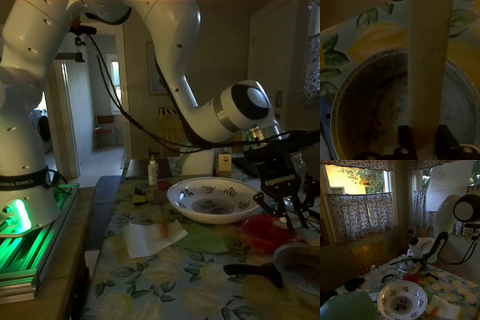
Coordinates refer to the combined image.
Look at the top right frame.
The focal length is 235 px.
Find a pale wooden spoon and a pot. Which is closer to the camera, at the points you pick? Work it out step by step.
Pale wooden spoon: at (428, 59), depth: about 13.0 cm
Pot: at (463, 87), depth: about 24.9 cm
Comparison: 13.0 < 24.9
Closer to the camera: pale wooden spoon
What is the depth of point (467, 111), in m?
0.27
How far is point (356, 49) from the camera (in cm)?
34.9
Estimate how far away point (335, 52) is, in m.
0.36
